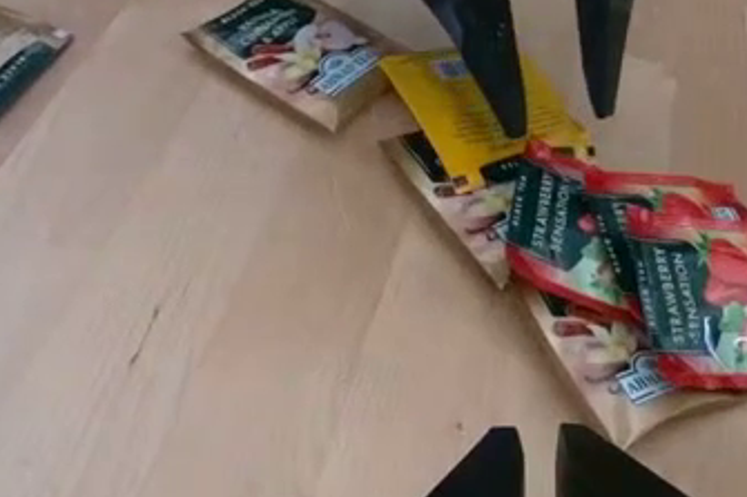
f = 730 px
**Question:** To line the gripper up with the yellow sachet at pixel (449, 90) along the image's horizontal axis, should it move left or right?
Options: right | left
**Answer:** left

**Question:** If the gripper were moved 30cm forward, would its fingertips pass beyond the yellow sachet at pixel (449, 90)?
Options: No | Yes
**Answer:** Yes

